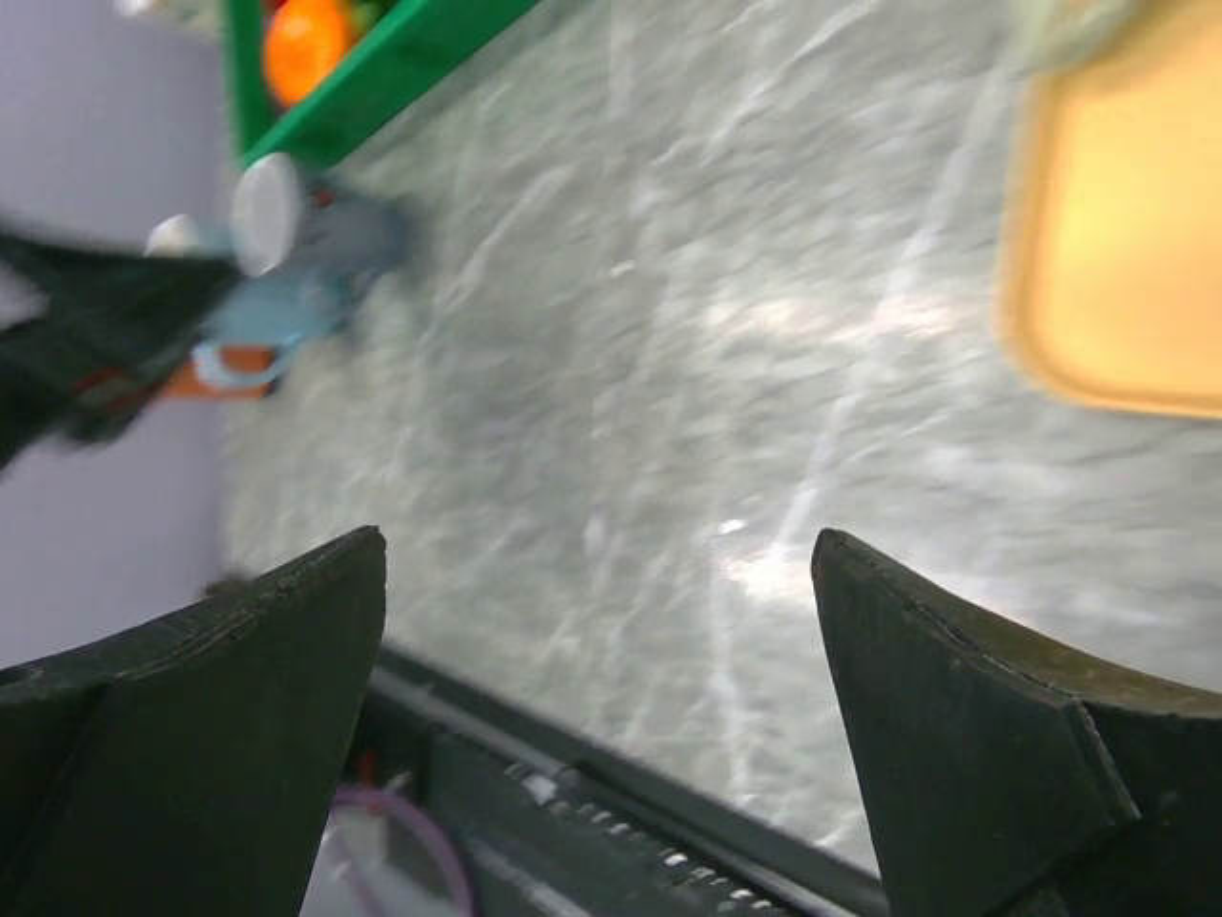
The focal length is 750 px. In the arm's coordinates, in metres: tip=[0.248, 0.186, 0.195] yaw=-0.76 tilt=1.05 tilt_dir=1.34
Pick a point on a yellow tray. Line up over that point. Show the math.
Yellow tray: pixel (1114, 239)
Where the gripper would land: (937, 493)
Error right in the picture ~ 0.057 m
Error up in the picture ~ 0.087 m
Picture right, in the arm's axes = (cos(yaw), sin(yaw)) = (cos(-0.76), sin(-0.76)) = (0.725, -0.689)
Picture up, in the arm's axes = (-sin(yaw), cos(yaw)) = (0.689, 0.725)
Move = error right * picture right + error up * picture up = 0.057 * (0.725, -0.689) + 0.087 * (0.689, 0.725) = (0.101, 0.024) m
New position = tip + move = (0.248, 0.186) + (0.101, 0.024) = (0.349, 0.210) m
Length of the move = sqrt(0.101**2 + 0.024**2) = 0.104 m
Lined up already (within 0.02 m)? 0.104 >= 0.02, so no
